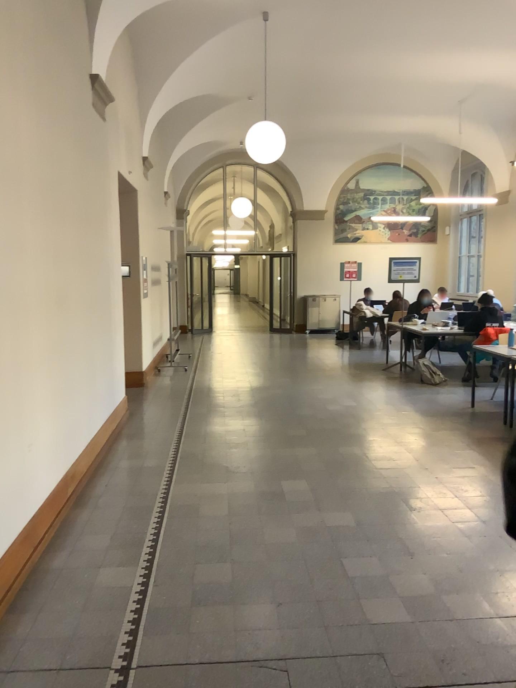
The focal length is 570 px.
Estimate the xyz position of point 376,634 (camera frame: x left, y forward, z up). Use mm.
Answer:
(-514, 2457, -1282)

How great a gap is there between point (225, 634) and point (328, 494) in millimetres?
1677

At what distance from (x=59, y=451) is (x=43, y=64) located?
2.38m

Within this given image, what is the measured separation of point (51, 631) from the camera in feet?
8.07

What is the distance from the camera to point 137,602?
2.69m

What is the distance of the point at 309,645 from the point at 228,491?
1.72 m

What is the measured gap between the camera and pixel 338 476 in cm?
436

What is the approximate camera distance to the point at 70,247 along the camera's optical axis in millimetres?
3984

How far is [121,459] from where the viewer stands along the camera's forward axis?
4.74 metres

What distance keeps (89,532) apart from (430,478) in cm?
245

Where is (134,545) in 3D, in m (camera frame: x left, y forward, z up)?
(0.70, 3.26, -1.19)

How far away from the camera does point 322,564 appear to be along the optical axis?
3039mm

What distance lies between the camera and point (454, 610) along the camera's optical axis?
2.63m

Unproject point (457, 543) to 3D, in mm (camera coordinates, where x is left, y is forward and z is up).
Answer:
(-1150, 3283, -1187)

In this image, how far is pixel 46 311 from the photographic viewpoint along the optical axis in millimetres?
3371

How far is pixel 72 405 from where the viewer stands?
4008 mm

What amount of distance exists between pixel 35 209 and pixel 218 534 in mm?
2151

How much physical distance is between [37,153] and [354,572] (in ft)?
9.48
